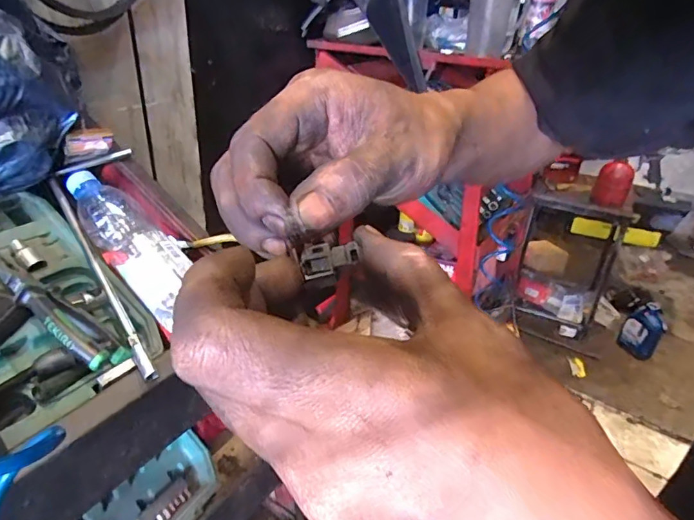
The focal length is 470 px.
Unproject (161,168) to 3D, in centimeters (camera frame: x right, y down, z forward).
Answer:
(-35.3, -17.5, 87.9)

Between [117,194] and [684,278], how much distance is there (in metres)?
2.58

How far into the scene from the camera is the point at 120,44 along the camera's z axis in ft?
2.39

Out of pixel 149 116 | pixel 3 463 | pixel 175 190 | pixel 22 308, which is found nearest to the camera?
pixel 3 463

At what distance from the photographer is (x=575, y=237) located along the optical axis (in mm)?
2509

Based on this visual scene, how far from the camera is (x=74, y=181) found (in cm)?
53.8

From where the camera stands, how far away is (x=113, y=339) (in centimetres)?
43.5

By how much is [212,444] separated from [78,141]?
40.7 centimetres

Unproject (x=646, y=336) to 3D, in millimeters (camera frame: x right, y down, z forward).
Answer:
(1022, 263, 1656)

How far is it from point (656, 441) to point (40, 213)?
1.62 m

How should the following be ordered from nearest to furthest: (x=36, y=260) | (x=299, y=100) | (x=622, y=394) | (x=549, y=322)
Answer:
1. (x=299, y=100)
2. (x=36, y=260)
3. (x=622, y=394)
4. (x=549, y=322)

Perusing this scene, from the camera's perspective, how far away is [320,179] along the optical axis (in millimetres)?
167

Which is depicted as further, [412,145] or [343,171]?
[412,145]

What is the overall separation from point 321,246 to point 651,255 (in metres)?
2.53

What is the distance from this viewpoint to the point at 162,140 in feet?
2.79

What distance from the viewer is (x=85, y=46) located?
2.239 ft

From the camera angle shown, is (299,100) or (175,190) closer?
(299,100)

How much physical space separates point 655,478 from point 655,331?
528 millimetres

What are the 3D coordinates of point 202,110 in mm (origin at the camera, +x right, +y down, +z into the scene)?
(-296, -305, 946)

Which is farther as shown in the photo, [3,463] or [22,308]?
[22,308]

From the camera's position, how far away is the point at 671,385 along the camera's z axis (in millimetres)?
1648

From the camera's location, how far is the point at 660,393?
1591 mm

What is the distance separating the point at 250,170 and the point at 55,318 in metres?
0.34
